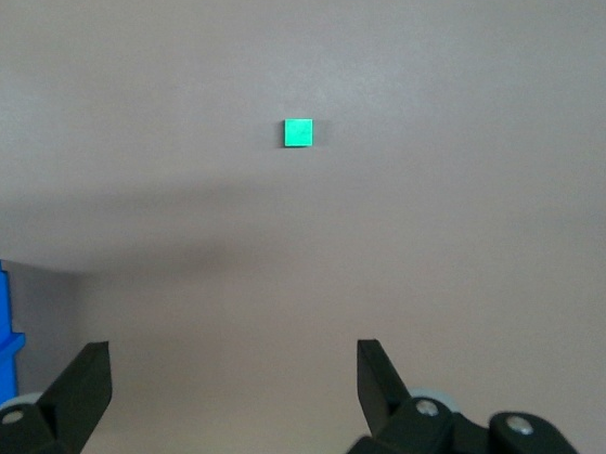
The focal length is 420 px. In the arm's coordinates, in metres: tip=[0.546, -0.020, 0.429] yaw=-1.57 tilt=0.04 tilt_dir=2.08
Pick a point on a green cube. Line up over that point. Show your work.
Green cube: at (297, 134)
Where the gripper would land: (262, 196)
Gap right in the picture ~ 0.047 m
Gap up in the picture ~ 0.084 m
Picture right, in the arm's axes = (cos(yaw), sin(yaw)) = (cos(-1.57), sin(-1.57)) = (0.001, -1.000)
Picture up, in the arm's axes = (-sin(yaw), cos(yaw)) = (1.000, 0.001)
Move = gap right * picture right + gap up * picture up = 0.047 * (0.001, -1.000) + 0.084 * (1.000, 0.001) = (0.084, -0.047) m
New position = tip + move = (0.546, -0.020) + (0.084, -0.047) = (0.630, -0.067) m
Length of the move = sqrt(0.084**2 + (-0.047)**2) = 0.096 m
Lined up before the move (within 0.02 m)? 0.096 >= 0.02, so no
